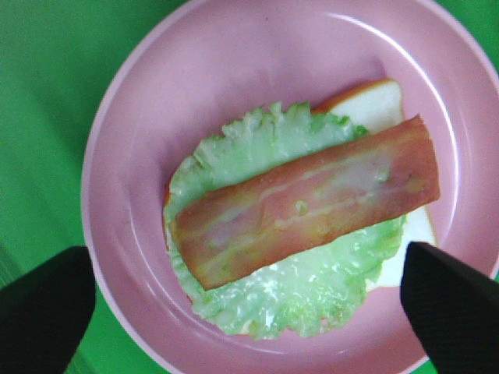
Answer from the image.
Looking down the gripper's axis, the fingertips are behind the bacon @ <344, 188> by 5.5 cm.
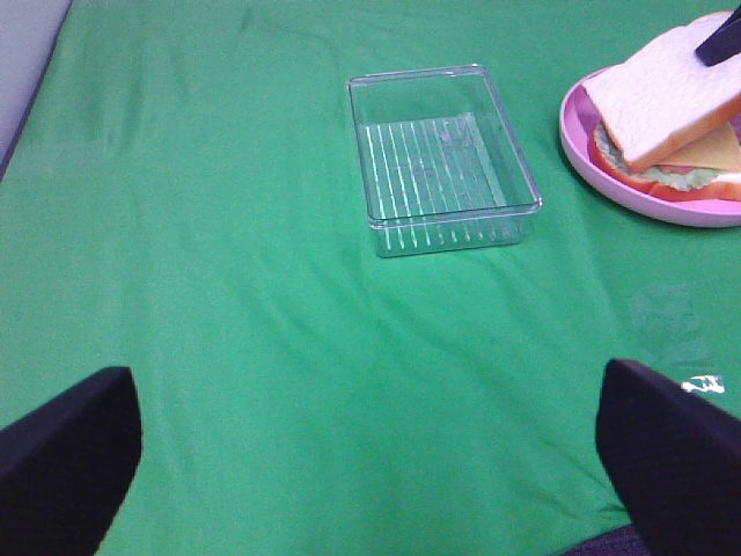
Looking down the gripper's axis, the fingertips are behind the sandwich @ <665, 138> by 36.0 cm.
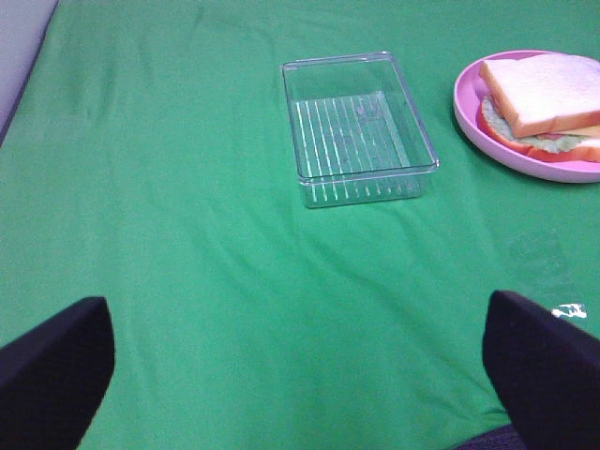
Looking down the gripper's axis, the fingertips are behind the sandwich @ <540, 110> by 36.6 cm.
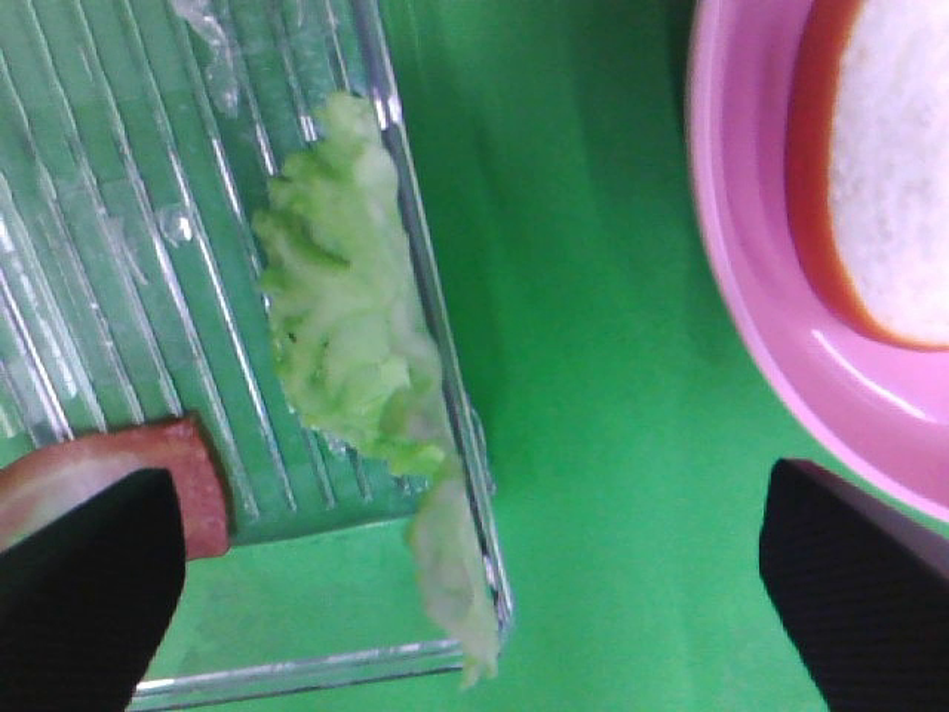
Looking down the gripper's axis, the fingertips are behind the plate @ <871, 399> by 5.5 cm.
